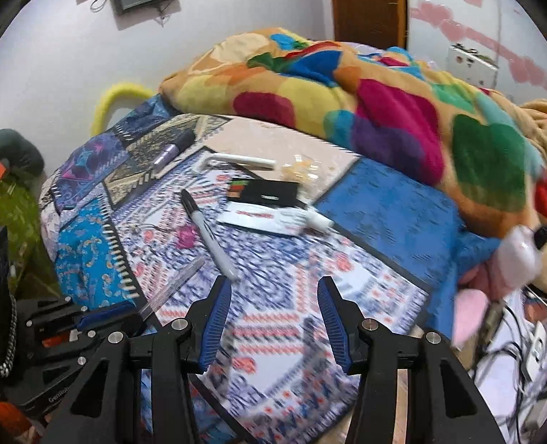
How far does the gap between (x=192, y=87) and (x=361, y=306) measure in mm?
568

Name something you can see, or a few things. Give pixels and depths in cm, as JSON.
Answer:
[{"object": "white tube", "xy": [278, 218], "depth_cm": 19.6}, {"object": "purple marker", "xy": [170, 150], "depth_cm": 28.9}, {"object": "bed", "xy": [271, 284], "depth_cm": 16.6}, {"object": "white bent bar", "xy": [239, 158], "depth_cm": 24.8}, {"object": "black card", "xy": [267, 191], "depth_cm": 21.6}, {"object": "multicoloured blanket", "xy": [385, 109], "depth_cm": 25.5}]

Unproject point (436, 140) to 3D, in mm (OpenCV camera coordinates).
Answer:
(220, -112, 226)

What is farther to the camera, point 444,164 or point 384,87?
point 384,87

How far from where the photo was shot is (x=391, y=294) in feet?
0.476

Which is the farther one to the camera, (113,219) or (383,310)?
(113,219)

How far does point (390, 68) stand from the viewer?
0.271 meters

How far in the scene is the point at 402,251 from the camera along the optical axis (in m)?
0.165

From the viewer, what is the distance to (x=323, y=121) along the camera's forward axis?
1.024 ft

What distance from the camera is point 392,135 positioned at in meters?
0.250

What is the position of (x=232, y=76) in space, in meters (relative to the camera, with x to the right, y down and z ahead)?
(-0.085, -0.307, 0.390)

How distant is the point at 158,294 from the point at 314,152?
0.229 metres

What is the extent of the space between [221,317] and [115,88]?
1.320 metres

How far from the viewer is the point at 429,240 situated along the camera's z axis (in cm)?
16.6

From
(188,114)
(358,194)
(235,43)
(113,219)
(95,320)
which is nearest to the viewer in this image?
(95,320)

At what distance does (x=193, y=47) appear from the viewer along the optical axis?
3.372 ft

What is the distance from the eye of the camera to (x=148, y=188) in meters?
0.265

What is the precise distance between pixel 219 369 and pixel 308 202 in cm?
16.5
